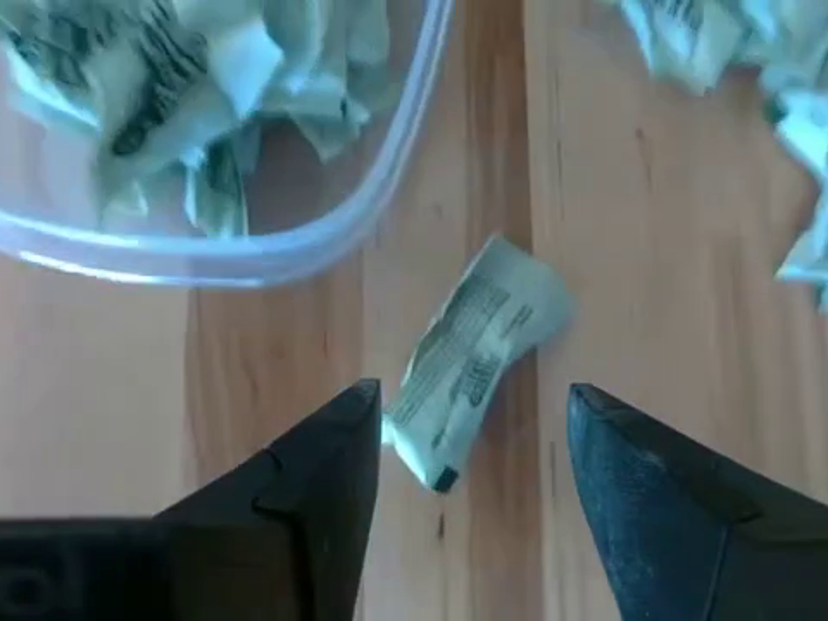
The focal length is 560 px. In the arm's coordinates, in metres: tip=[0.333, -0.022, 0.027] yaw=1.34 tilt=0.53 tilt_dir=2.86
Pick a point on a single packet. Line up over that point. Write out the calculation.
Single packet: pixel (471, 359)
Where the gripper would land: (472, 414)
Gap right in the image ≈ 0.000 m
Gap up in the image ≈ 0.013 m
Image right, in the arm's axes = (cos(yaw), sin(yaw)) = (cos(1.34), sin(1.34)) = (0.229, 0.973)
Image up, in the arm's axes = (-sin(yaw), cos(yaw)) = (-0.973, 0.229)
Move = gap right × image right + gap up × image up = 0.000 × (0.229, 0.973) + 0.013 × (-0.973, 0.229) = (-0.013, 0.003) m
Goal = tip + move = (0.333, -0.022) + (-0.013, 0.003) = (0.320, -0.019) m
Distance to move = √((-0.013)² + 0.003²) = 0.013 m
Lined up before the move (within 0.02 m)? 0.013 < 0.02, so yes
